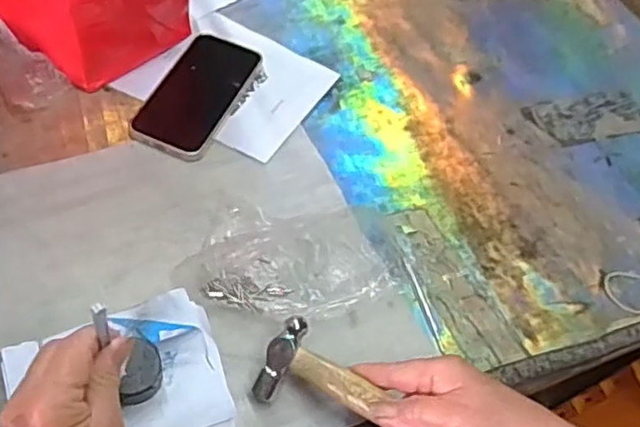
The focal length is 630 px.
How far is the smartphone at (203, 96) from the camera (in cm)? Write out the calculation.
Opposite edges: (236, 44), (158, 149)
Physical size across the view: about 12.5 cm
Size in pixels = sqrt((236 - 158)^2 + (149 - 44)^2) = 131 px
Depth = focal length * physical size / size in pixels = 630 * 12.5 / 131 = 60.1 cm
